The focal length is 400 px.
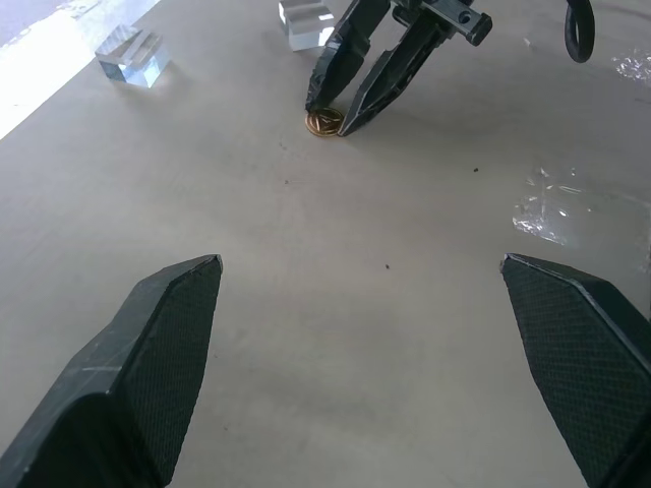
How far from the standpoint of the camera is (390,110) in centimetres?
22.9

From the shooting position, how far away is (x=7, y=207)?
17.8cm

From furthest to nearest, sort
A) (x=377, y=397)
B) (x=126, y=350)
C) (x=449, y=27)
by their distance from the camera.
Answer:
(x=449, y=27)
(x=377, y=397)
(x=126, y=350)

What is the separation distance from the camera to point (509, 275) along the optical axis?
0.339 feet

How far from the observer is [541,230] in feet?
0.65

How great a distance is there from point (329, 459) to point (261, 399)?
32mm

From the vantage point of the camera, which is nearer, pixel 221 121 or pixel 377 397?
pixel 377 397

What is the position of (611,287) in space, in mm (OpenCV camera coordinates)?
(51, 8, 70)

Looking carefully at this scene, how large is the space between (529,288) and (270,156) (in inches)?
5.88

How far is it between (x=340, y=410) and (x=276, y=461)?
28mm

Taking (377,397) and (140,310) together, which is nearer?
(140,310)

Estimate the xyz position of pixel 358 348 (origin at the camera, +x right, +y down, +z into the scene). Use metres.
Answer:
(0.013, 0.042, 0.159)

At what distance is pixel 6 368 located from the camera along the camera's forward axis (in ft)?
0.47

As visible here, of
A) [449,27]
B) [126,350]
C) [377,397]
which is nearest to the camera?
[126,350]

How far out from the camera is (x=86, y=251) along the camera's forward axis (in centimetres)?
17.0

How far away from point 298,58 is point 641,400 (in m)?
0.24

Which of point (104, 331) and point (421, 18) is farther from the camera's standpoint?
point (421, 18)

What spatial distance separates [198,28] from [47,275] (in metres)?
0.18

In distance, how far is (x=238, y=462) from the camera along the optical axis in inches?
5.22

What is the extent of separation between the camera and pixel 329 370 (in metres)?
0.15

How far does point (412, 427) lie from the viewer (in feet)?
0.47

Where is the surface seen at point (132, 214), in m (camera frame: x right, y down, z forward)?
(-0.089, -0.014, 0.182)

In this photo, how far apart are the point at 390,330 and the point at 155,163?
0.14 metres
